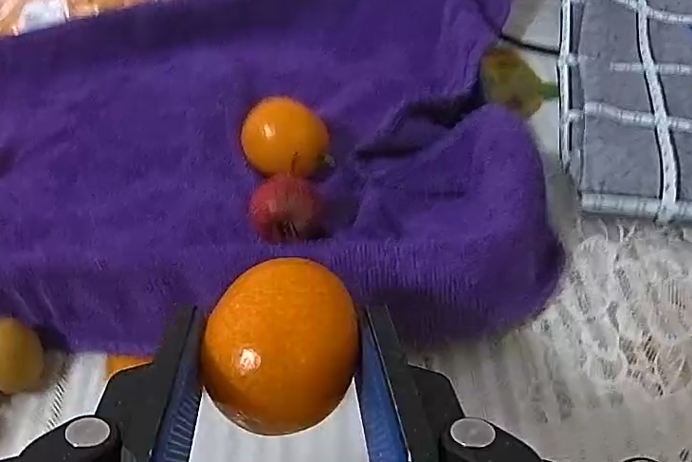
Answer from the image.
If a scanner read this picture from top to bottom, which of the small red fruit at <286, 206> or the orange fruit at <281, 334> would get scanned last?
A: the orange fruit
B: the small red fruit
A: the orange fruit
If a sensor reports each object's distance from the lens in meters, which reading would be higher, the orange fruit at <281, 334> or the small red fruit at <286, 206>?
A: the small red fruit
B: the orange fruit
A: the small red fruit
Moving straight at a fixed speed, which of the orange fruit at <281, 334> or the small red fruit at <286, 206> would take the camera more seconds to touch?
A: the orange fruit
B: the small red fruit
B: the small red fruit
